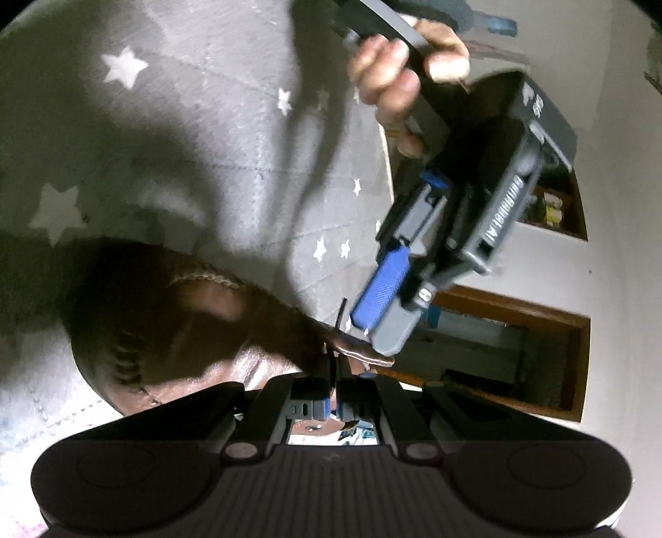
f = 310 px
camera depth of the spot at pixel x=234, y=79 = 13.2 centimetres
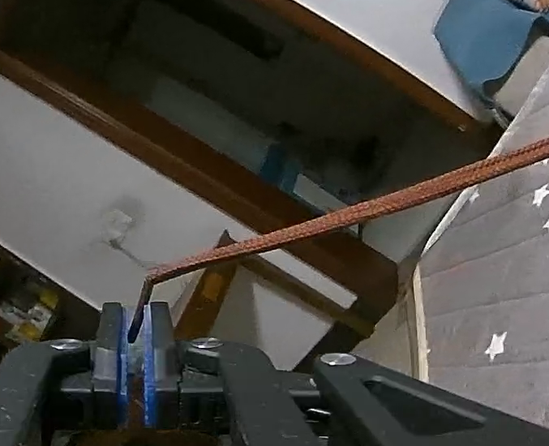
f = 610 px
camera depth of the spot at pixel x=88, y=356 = 11.1 centimetres
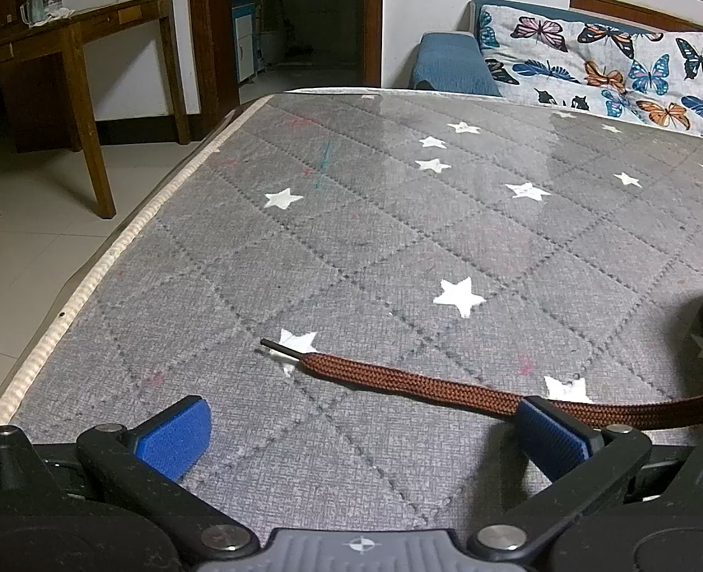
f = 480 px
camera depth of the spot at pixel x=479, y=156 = 33.3 centimetres
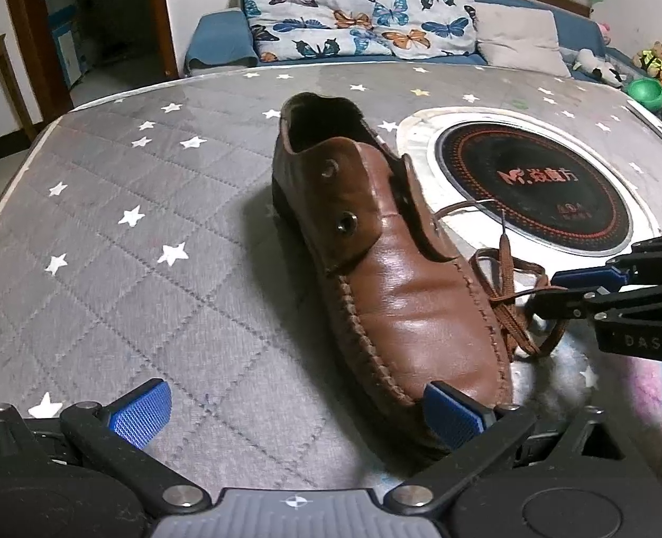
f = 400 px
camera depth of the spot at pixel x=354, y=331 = 18.0 centimetres
